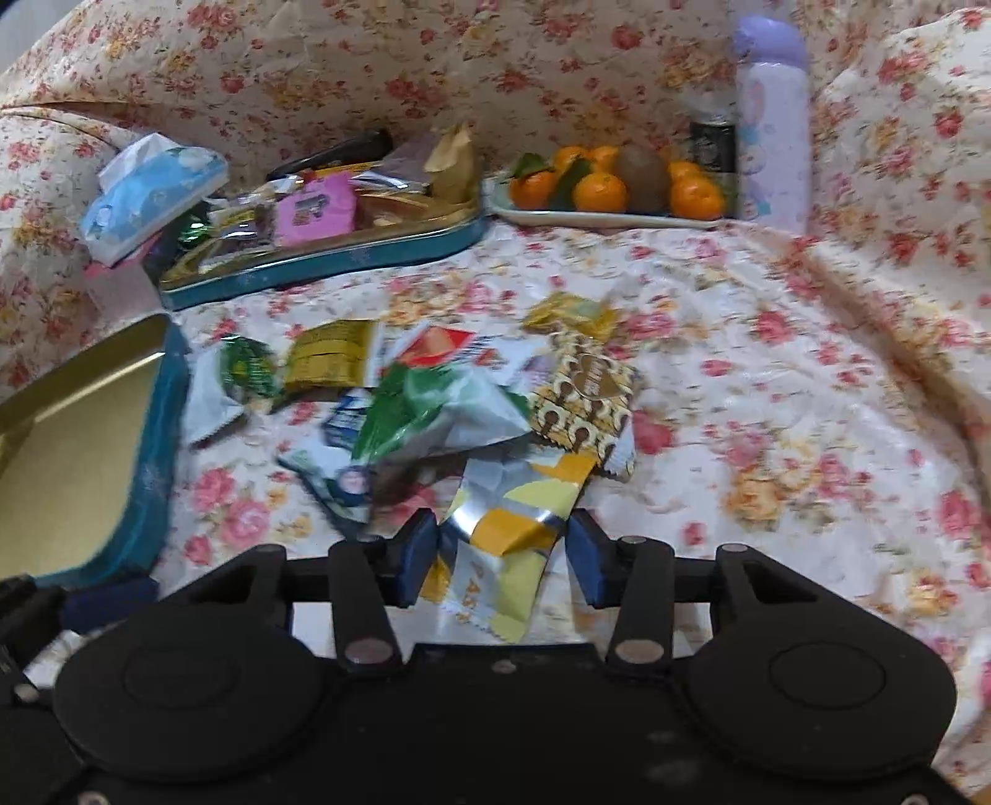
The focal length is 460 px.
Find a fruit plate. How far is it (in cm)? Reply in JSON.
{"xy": [497, 186], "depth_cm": 37.0}
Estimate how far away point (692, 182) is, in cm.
31.4
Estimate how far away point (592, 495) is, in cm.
17.8
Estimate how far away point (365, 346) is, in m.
0.24
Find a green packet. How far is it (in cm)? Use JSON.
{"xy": [441, 409], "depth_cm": 16.1}
